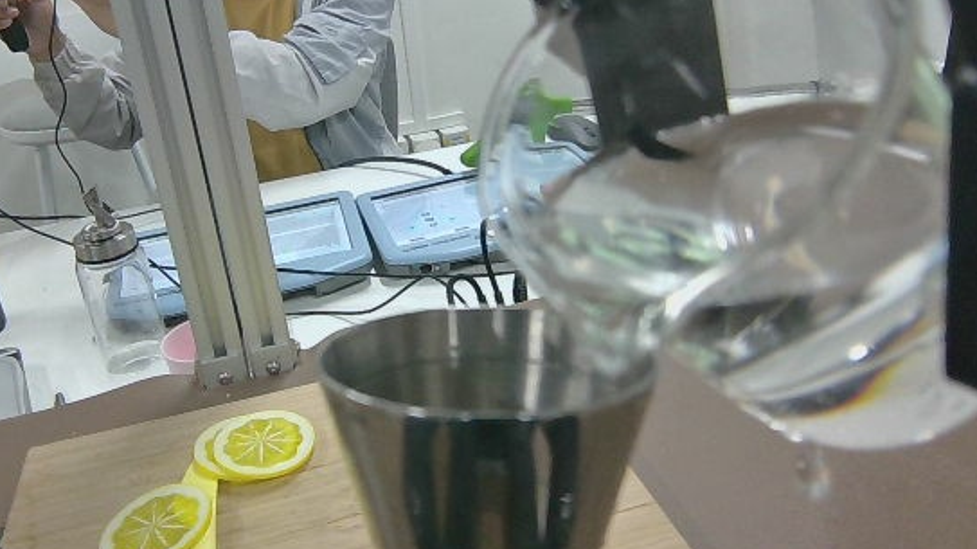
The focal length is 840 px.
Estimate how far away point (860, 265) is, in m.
0.10
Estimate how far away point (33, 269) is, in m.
1.08
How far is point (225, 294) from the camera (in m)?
0.55
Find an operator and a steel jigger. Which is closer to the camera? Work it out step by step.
Operator: at (272, 2), depth ≈ 135.0 cm
Steel jigger: at (477, 470), depth ≈ 10.1 cm
Compare the depths: 10.1 < 135.0
Answer: steel jigger
